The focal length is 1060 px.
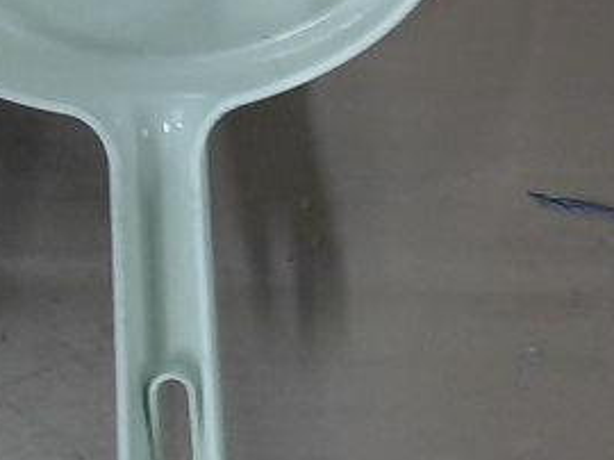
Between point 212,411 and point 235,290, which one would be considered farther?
point 235,290

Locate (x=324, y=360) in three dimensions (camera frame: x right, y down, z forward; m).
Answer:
(0.006, 0.049, 0.402)

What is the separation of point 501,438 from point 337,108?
14.0 cm

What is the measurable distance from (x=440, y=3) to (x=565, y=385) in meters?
0.150

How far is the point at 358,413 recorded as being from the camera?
405 mm

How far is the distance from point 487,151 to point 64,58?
6.10 inches

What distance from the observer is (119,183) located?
1.039 ft

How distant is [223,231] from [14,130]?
0.280 ft

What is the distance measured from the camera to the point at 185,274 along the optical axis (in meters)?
0.321

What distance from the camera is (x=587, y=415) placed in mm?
404

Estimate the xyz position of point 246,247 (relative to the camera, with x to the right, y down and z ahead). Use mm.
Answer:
(-22, 6, 393)

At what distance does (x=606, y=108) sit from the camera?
15.04 inches

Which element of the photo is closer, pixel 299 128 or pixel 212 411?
pixel 212 411

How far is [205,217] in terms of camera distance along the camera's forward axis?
321mm

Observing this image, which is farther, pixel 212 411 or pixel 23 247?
pixel 23 247

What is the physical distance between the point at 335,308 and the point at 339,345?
1.4 cm

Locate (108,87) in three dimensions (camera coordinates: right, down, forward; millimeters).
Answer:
(-65, -46, 341)

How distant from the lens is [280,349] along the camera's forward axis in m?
0.401

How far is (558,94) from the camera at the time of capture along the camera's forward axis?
38.1cm

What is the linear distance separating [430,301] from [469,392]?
3.8 centimetres

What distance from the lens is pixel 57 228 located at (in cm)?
39.3
